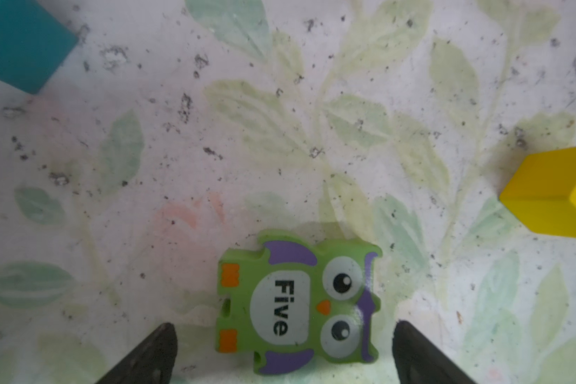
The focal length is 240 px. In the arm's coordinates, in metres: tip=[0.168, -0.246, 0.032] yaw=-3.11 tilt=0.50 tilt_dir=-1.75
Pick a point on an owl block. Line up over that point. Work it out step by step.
Owl block: pixel (298, 306)
Where the gripper would land: (283, 333)
Error right in the image ~ 0.006 m
Error up in the image ~ 0.011 m
Image right, in the arm's axes = (cos(yaw), sin(yaw)) = (cos(-3.11), sin(-3.11)) = (-1.000, -0.032)
Image up, in the arm's axes = (-sin(yaw), cos(yaw)) = (0.032, -1.000)
Move = error right * image right + error up * image up = 0.006 * (-1.000, -0.032) + 0.011 * (0.032, -1.000) = (-0.006, -0.011) m
Goal = tip + move = (0.168, -0.246) + (-0.006, -0.011) = (0.162, -0.257) m
Distance to move = sqrt((-0.006)**2 + (-0.011)**2) = 0.013 m
Lined up already (within 0.02 m)? 0.013 < 0.02, so yes
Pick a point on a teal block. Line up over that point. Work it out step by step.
Teal block: pixel (12, 39)
Where the gripper would land: (283, 333)
Error right in the image ~ -0.099 m
Error up in the image ~ 0.106 m
Image right, in the arm's axes = (cos(yaw), sin(yaw)) = (cos(-3.11), sin(-3.11)) = (-1.000, -0.032)
Image up, in the arm's axes = (-sin(yaw), cos(yaw)) = (0.032, -1.000)
Move = error right * image right + error up * image up = -0.099 * (-1.000, -0.032) + 0.106 * (0.032, -1.000) = (0.102, -0.103) m
Goal = tip + move = (0.168, -0.246) + (0.102, -0.103) = (0.270, -0.349) m
Distance to move = sqrt(0.102**2 + (-0.103)**2) = 0.145 m
Lined up already (within 0.02 m)? 0.145 >= 0.02, so no
